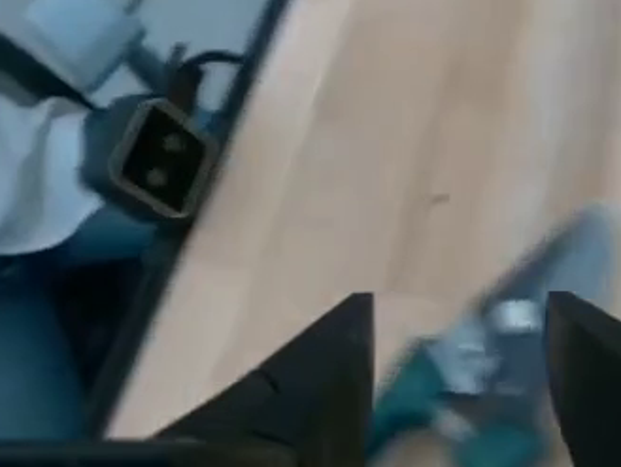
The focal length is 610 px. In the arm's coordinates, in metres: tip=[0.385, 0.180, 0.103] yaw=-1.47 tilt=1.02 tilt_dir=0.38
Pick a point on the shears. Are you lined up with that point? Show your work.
Shears: at (489, 369)
Where the gripper would land, going straight down: (564, 441)
Error right in the image ≈ -0.016 m
Error up in the image ≈ 0.019 m
Image right, in the arm's axes = (cos(yaw), sin(yaw)) = (cos(-1.47), sin(-1.47)) = (0.101, -0.995)
Image up, in the arm's axes = (-sin(yaw), cos(yaw)) = (0.995, 0.101)
Move = error right * image right + error up * image up = -0.016 * (0.101, -0.995) + 0.019 * (0.995, 0.101) = (0.017, 0.018) m
New position = tip + move = (0.385, 0.180) + (0.017, 0.018) = (0.402, 0.198) m
Length of the move = sqrt(0.017^2 + 0.018^2) = 0.025 m
Lined up (within 0.02 m)? 0.025 >= 0.02, so no
